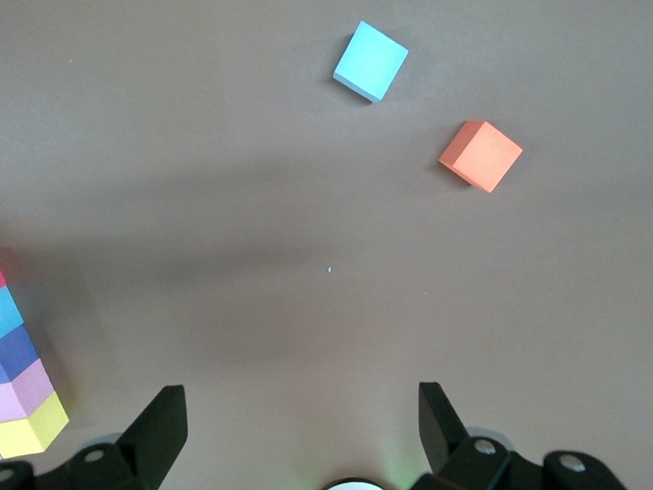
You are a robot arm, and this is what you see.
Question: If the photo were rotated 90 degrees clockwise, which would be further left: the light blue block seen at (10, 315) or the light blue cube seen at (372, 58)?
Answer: The light blue block.

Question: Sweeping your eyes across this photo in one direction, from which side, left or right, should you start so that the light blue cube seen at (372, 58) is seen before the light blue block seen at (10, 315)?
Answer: Right.

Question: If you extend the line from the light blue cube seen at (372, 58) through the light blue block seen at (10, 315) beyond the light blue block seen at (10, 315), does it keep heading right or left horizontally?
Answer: Left.

